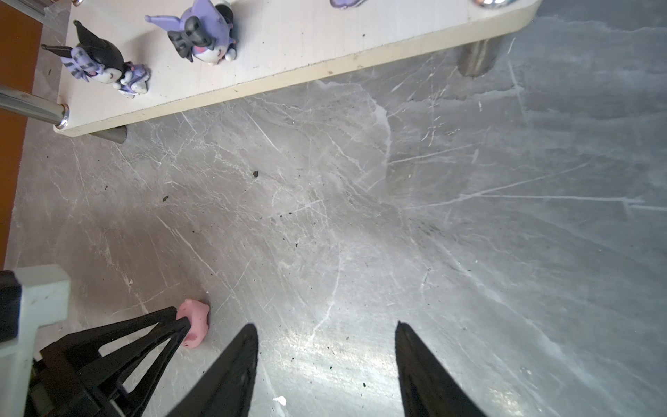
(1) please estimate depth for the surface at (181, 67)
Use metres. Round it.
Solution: 0.22 m
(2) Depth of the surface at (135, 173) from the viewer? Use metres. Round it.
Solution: 0.33 m
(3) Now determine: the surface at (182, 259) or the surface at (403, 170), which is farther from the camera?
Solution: the surface at (182, 259)
